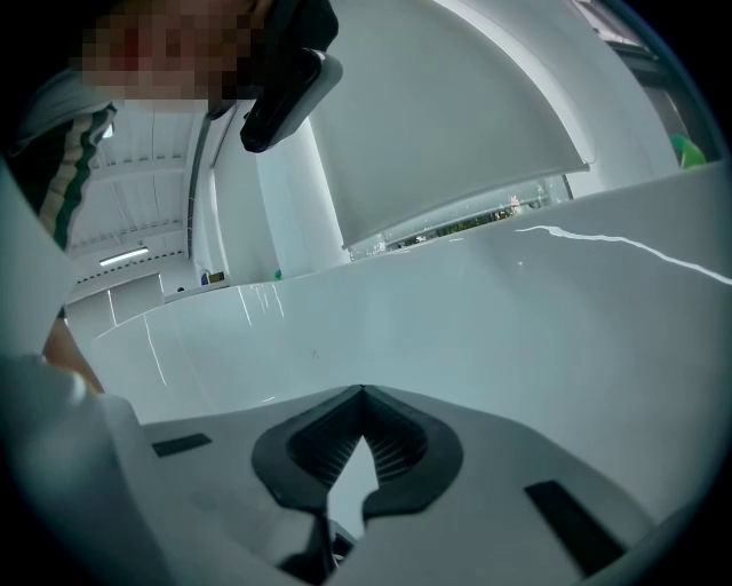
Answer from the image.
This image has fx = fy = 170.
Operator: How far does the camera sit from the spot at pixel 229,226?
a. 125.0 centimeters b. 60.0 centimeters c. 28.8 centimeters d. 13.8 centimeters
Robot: a
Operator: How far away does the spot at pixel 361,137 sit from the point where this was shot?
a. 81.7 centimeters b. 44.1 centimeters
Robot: b
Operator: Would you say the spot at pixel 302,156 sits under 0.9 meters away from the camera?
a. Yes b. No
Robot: a
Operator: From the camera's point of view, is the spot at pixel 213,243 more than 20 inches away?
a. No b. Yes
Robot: b
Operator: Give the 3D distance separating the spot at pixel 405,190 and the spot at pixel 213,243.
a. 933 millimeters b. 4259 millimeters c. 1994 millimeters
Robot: c
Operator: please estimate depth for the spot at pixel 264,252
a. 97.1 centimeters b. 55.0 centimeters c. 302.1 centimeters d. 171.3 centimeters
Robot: a
